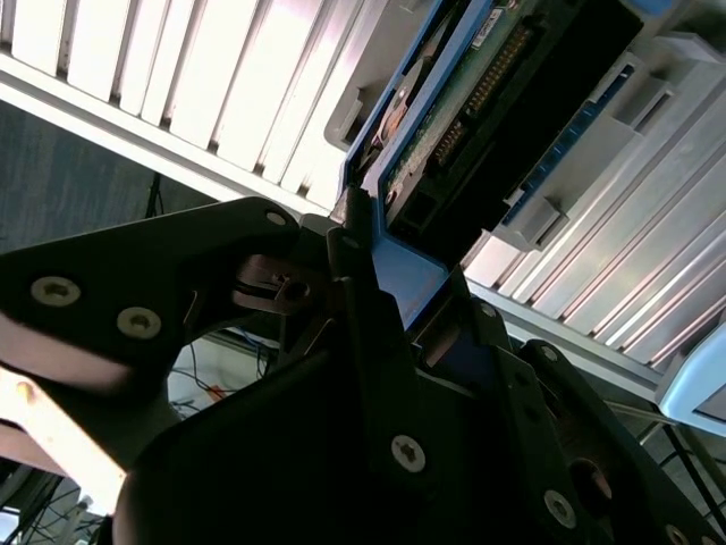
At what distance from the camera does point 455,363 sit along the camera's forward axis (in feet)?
0.370

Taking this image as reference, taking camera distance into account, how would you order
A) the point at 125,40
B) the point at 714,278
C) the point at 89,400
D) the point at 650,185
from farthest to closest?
the point at 714,278, the point at 650,185, the point at 125,40, the point at 89,400

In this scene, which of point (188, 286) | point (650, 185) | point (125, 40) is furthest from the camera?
point (650, 185)

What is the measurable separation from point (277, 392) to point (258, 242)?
0.128 feet

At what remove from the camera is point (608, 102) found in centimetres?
30.2

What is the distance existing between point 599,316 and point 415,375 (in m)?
0.419

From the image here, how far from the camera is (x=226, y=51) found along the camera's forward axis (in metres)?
0.324

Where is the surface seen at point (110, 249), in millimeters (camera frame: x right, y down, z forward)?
(-44, -4, 79)

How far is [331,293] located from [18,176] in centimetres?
152.5

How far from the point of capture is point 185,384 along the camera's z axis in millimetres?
1433

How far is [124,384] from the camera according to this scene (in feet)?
0.214

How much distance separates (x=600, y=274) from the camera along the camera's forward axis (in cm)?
41.1

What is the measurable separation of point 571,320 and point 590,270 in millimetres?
57

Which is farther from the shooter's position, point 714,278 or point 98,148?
point 98,148

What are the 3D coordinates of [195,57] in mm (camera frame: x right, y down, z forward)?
(-122, -155, 326)

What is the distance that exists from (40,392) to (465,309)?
9.6 cm

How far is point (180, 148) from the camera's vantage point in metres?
0.362

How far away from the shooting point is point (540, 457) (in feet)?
0.254

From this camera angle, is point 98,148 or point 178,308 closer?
point 178,308

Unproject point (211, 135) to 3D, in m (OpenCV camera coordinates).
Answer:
(-0.120, -0.107, 0.357)

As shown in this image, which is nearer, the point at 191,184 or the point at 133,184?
the point at 191,184

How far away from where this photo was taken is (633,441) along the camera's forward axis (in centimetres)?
9.9

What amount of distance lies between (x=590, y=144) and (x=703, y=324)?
0.239m
